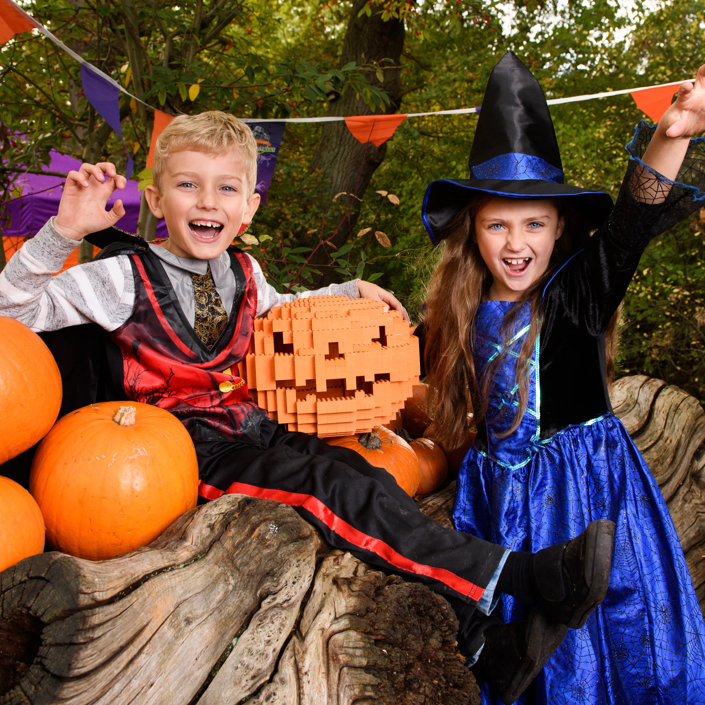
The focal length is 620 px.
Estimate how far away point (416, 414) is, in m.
3.564
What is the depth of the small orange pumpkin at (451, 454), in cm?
336.7
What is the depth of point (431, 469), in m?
3.221
